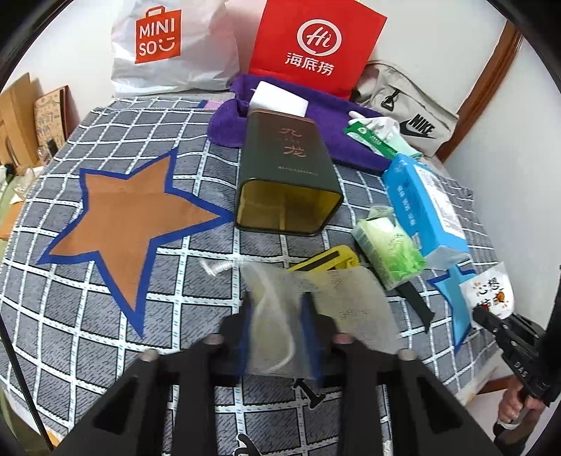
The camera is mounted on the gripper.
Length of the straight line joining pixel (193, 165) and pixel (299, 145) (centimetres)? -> About 11.2 cm.
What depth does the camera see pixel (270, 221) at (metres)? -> About 0.183 m.
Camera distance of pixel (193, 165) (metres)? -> About 0.205 m.
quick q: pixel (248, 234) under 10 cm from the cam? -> No.
